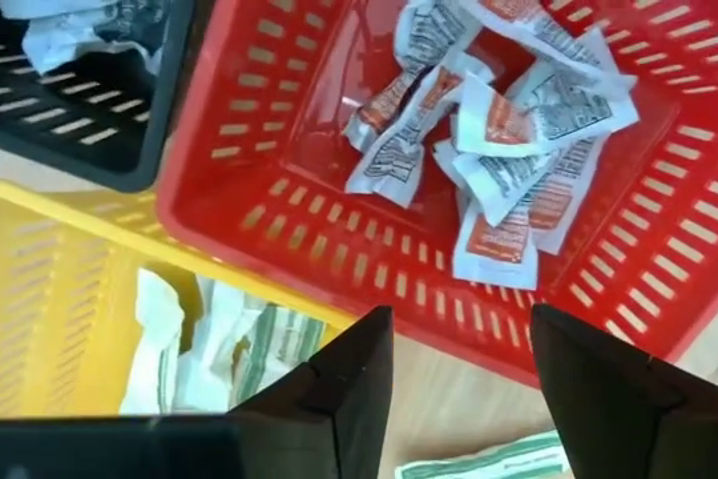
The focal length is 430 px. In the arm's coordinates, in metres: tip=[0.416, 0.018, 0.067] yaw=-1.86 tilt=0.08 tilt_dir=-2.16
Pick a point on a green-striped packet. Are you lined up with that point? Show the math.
Green-striped packet: pixel (532, 458)
Where the gripper would land: (436, 241)
Error right in the image ≈ 0.051 m
Error up in the image ≈ -0.123 m
Image right, in the arm's axes = (cos(yaw), sin(yaw)) = (cos(-1.86), sin(-1.86)) = (-0.285, -0.958)
Image up, in the arm's axes = (-sin(yaw), cos(yaw)) = (0.958, -0.285)
Move = error right × image right + error up × image up = 0.051 × (-0.285, -0.958) + (-0.123) × (0.958, -0.285) = (-0.132, -0.014) m
New position = tip + move = (0.416, 0.018) + (-0.132, -0.014) = (0.284, 0.004) m
Distance to move = √((-0.132)² + (-0.014)²) = 0.133 m
Lined up (within 0.02 m)? 0.133 ≥ 0.02, so no
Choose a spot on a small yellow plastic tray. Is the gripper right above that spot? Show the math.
Small yellow plastic tray: pixel (75, 240)
Where the gripper would land: (436, 241)
Error right in the image ≈ -0.119 m
Error up in the image ≈ 0.010 m
Image right, in the arm's axes = (cos(yaw), sin(yaw)) = (cos(-1.86), sin(-1.86)) = (-0.285, -0.958)
Image up, in the arm's axes = (-sin(yaw), cos(yaw)) = (0.958, -0.285)
Move = error right × image right + error up × image up = -0.119 × (-0.285, -0.958) + 0.010 × (0.958, -0.285) = (0.043, 0.111) m
New position = tip + move = (0.416, 0.018) + (0.043, 0.111) = (0.459, 0.129) m
Distance to move = √(0.043² + 0.111²) = 0.119 m
Lined up (within 0.02 m)? 0.119 ≥ 0.02, so no
